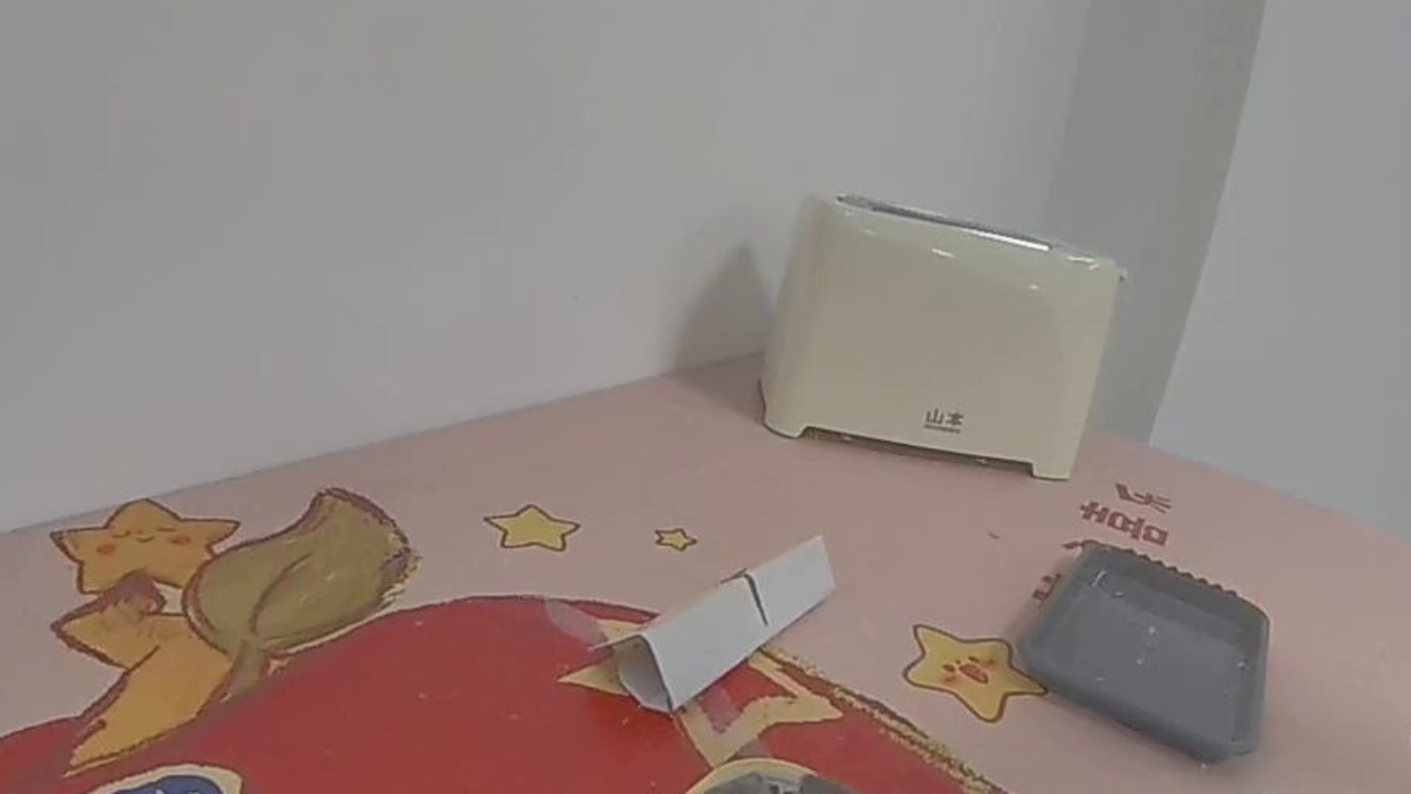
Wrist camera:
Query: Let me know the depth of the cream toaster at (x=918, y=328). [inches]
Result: 21.1
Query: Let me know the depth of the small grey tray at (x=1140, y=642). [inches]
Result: 14.2
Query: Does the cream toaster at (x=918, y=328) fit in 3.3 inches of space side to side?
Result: nope
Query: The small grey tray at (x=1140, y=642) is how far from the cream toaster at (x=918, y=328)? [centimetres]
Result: 24.7
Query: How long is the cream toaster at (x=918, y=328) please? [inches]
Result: 8.9
